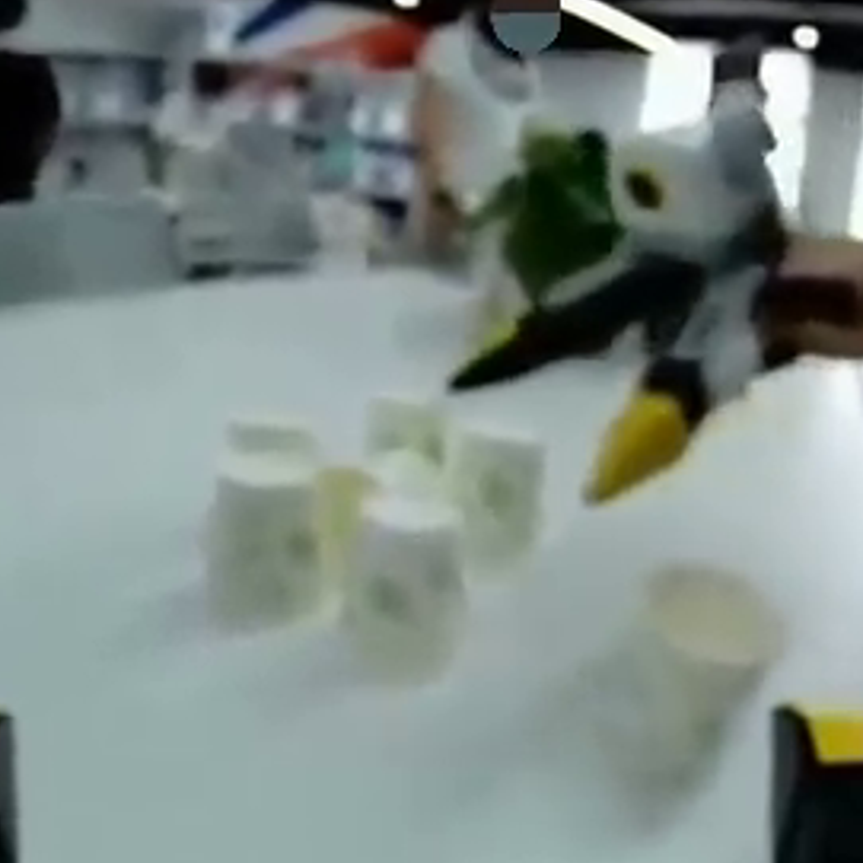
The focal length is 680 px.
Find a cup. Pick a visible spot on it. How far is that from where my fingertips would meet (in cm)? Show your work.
Where the fingertips would meet: pixel (361, 690), depth ≈ 12.4 cm
Cup: pixel (265, 555), depth ≈ 35.1 cm
Forward = object depth - fingertip depth = 35.1 - 12.4 = 22.7 cm
Right of the fingertips ≈ -5.5 cm
Down from the fingertips ≈ 1.6 cm
Total distance = √(forward² + right² + down²) = √(22.7² + (-5.5)² + 1.6²) = 23.4 cm
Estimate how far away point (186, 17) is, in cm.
430.5
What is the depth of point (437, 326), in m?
1.003
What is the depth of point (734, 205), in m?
0.257
